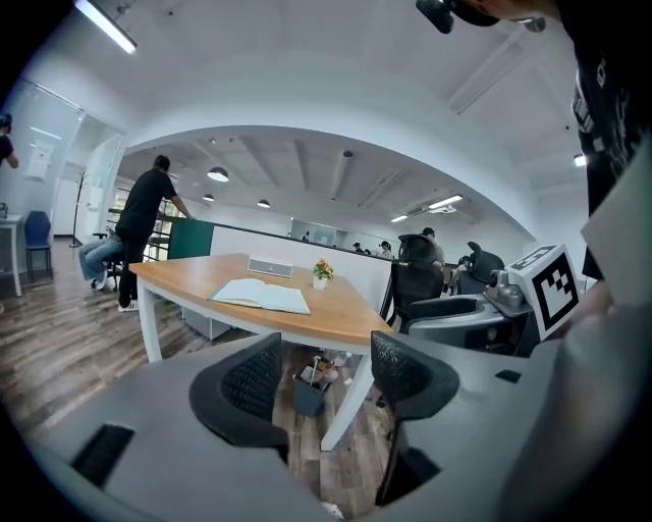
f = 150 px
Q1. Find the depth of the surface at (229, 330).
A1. approximately 4.2 feet

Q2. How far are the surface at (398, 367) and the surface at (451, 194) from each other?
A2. approximately 17.5 feet

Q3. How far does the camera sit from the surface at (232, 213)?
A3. approximately 17.9 feet

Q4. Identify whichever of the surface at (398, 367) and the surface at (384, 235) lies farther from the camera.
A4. the surface at (384, 235)

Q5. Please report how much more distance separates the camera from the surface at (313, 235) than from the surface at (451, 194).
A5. approximately 9.2 feet

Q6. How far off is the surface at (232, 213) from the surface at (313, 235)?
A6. approximately 11.1 feet

